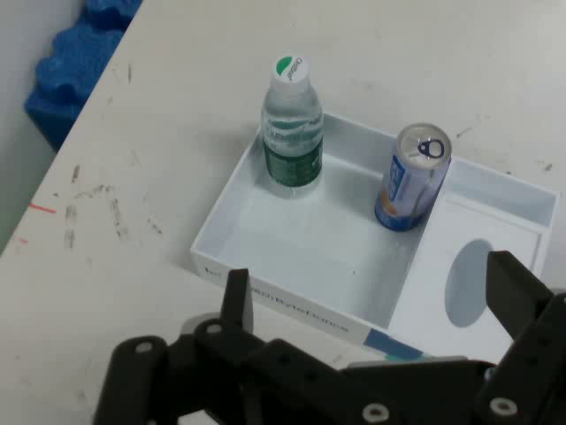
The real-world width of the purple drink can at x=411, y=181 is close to 5.2 cm.
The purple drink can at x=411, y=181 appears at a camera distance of 48.0 cm.
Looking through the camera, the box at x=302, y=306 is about 50.0 cm away.
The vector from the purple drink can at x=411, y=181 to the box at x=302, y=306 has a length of 15.3 cm.
